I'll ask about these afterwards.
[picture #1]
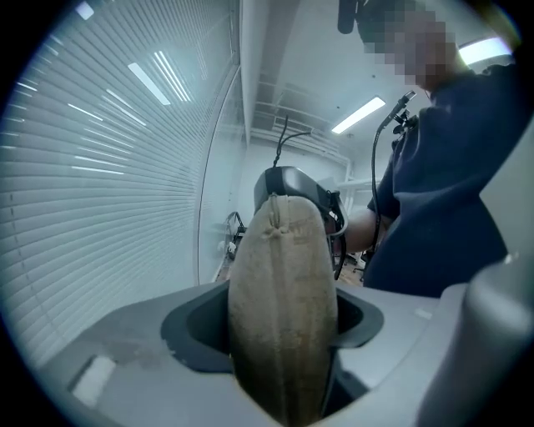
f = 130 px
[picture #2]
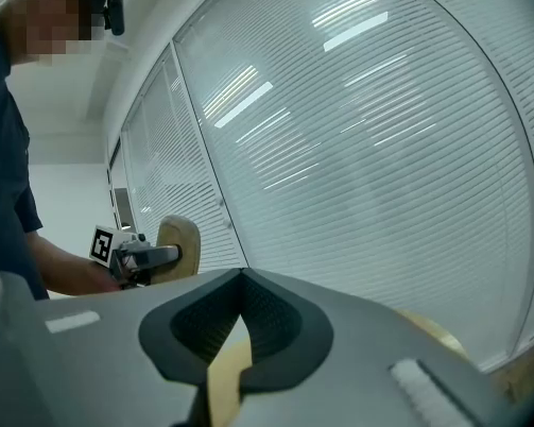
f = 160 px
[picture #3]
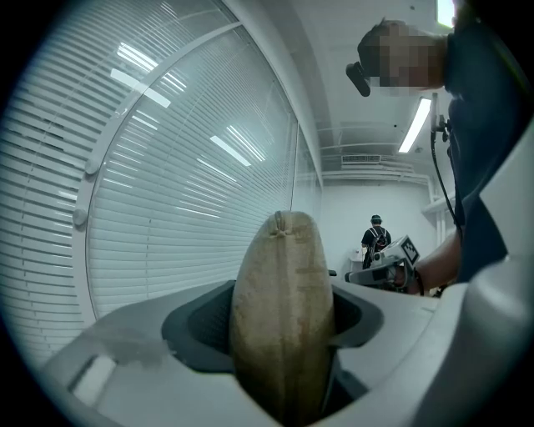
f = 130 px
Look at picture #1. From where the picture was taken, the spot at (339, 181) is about 3.73 m away.
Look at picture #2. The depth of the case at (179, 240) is 0.23 m.
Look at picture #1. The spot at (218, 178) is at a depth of 1.28 m.
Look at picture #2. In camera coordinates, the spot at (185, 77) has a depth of 0.64 m.
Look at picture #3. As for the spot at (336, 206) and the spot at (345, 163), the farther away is the spot at (336, 206).
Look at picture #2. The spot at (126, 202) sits 1.80 m from the camera.
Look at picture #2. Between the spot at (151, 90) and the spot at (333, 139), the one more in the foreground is the spot at (333, 139).
